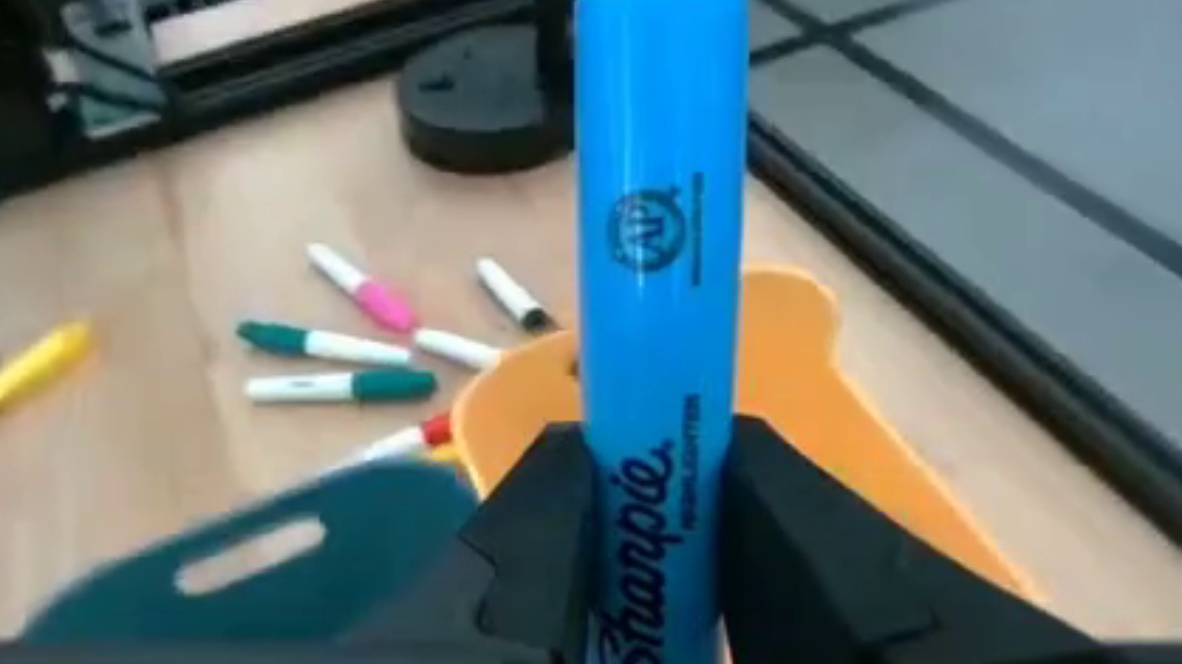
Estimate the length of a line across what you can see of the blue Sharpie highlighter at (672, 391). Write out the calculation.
Physical span ≈ 1.5 cm
Endpoints: (583, 391), (733, 391)
Span in pixels = 733 - 583 = 150 px
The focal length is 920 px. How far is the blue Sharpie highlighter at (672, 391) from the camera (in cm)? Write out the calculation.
Distance = focal length · physical span / span in pixels = 920 · 1.5 / 150 = 9.2 cm
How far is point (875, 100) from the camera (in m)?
2.23
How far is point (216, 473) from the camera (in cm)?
39.5
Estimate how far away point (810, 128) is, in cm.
218.1
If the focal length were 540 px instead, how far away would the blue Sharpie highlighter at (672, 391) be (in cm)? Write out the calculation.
Distance = focal length · physical span / span in pixels = 540 · 1.5 / 150 = 5.4 cm
